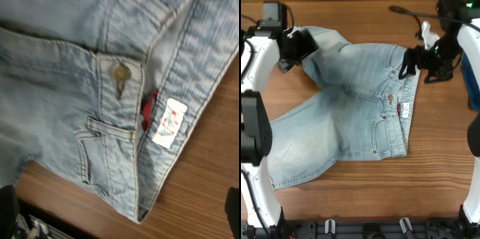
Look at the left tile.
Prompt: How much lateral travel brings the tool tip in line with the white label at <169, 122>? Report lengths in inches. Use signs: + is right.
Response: +1.5

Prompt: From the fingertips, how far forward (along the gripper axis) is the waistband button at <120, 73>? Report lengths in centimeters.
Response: 11.5

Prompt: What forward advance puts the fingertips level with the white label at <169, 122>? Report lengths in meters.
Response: 0.109

